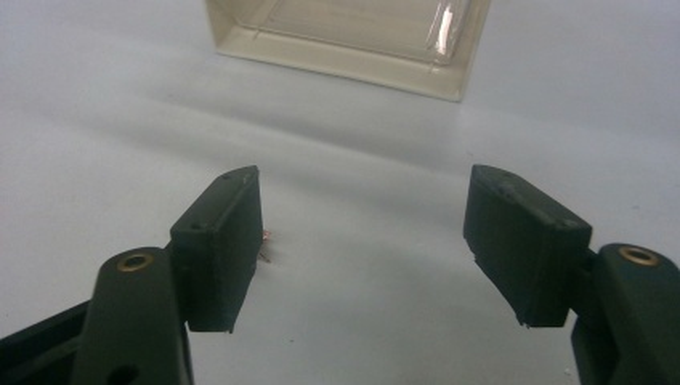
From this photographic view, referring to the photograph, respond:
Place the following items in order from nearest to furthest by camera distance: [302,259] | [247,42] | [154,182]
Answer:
[302,259]
[154,182]
[247,42]

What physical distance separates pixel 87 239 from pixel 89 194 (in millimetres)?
23

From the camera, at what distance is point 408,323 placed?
12.3 centimetres

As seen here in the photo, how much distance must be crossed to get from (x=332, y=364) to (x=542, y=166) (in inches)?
4.72

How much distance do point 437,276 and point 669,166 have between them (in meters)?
0.114

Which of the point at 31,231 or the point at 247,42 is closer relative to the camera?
the point at 31,231

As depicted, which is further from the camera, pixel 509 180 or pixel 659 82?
pixel 659 82

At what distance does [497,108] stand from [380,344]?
0.401 feet

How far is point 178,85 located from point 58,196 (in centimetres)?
7.9

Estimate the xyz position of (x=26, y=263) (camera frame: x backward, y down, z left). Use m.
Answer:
(-0.142, 0.030, 0.129)

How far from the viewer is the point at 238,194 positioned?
0.278ft

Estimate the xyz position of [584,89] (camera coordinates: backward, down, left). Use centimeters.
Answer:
(-17.2, -5.1, -12.2)

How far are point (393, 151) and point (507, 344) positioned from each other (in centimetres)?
8.8

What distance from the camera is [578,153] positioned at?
0.505ft

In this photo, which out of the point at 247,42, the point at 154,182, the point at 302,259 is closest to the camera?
the point at 302,259

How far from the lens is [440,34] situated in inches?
7.57

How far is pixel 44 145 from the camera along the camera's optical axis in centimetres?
17.3

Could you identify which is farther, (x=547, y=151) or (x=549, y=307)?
(x=547, y=151)

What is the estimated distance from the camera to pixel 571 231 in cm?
6.9

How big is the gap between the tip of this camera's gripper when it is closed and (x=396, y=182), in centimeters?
4.4

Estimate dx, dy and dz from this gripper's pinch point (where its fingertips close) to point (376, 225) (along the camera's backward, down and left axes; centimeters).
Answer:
(-3.0, 0.7, -0.6)

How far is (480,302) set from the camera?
125mm

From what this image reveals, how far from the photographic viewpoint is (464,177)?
151 mm

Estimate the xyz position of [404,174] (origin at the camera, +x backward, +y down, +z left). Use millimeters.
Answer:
(-153, -8, -29)

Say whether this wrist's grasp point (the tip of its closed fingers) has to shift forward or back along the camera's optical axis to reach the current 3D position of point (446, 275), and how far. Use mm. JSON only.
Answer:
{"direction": "forward", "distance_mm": 18}

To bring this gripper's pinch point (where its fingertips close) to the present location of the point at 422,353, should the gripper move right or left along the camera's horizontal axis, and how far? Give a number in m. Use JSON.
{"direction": "right", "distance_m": 0.019}

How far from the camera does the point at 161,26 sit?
21.5 centimetres
